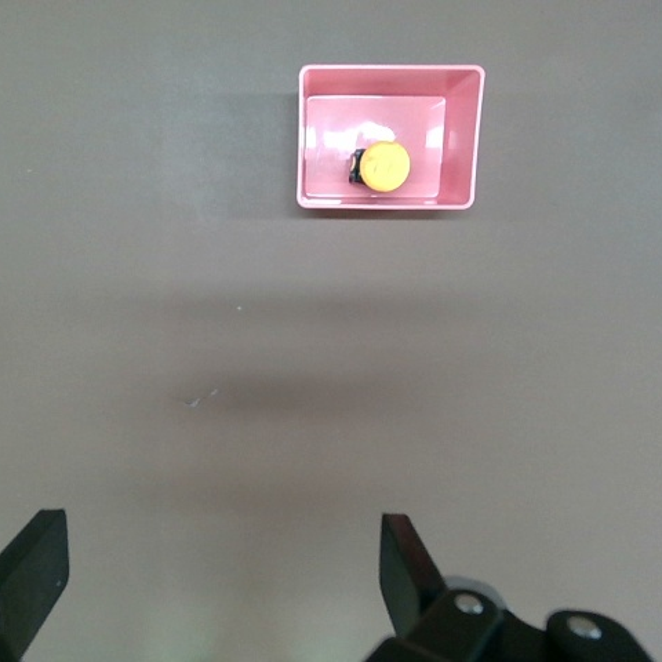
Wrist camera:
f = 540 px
Looking at this frame, how far are the fingertips from the yellow button at [385, 164]?
A. 51 cm B. 33 cm
Answer:
B. 33 cm
Would the pink box at [421, 106] remain out ahead of the end effector after it moves 80 cm forward?
A. Yes B. No
Answer:
B. No
The gripper should point straight at the pink box at [421, 106]. How far must it move in each in-plane direction?
A. right: 16 cm / down: 23 cm B. left: 16 cm / up: 23 cm C. left: 16 cm / down: 23 cm D. right: 16 cm / up: 23 cm
Answer:
D. right: 16 cm / up: 23 cm
